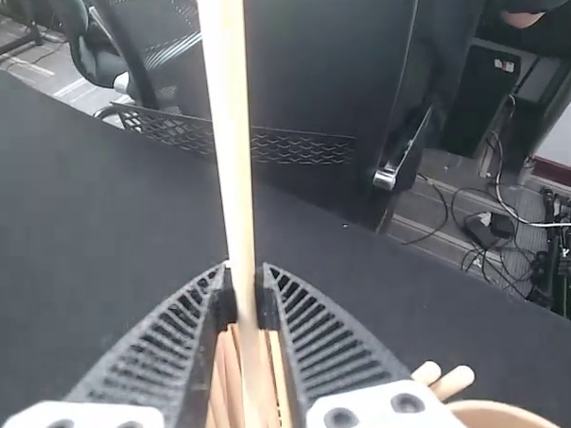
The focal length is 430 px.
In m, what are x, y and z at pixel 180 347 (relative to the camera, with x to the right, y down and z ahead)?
(-0.023, 0.029, 0.094)

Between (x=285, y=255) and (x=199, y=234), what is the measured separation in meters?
0.077

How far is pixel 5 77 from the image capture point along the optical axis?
1.518 feet

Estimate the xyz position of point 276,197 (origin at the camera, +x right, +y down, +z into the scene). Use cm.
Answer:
(-0.9, -1.5, 40.4)

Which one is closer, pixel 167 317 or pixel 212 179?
pixel 167 317

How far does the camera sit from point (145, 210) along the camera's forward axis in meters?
0.381

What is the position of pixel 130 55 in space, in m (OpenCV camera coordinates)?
(-0.191, -0.196, 0.524)

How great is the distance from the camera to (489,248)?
3.239 feet

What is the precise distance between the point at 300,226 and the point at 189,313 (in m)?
0.286

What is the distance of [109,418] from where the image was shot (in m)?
0.072

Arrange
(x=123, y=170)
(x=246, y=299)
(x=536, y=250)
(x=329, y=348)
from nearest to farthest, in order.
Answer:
(x=329, y=348) < (x=246, y=299) < (x=123, y=170) < (x=536, y=250)

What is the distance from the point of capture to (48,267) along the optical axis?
1.107 ft

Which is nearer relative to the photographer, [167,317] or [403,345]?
[167,317]

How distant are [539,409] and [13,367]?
36.9cm

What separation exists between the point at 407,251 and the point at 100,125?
32.8 cm

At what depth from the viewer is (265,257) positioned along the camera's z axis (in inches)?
14.31

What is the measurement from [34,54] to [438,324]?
1.589 meters

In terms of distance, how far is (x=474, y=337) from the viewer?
0.342 meters

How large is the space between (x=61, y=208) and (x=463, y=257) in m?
0.846

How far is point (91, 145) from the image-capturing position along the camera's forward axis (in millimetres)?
419

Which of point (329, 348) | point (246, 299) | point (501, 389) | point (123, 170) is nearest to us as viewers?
point (329, 348)

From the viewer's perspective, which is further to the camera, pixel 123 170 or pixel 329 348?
pixel 123 170

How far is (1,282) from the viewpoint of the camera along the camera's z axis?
32.5 centimetres
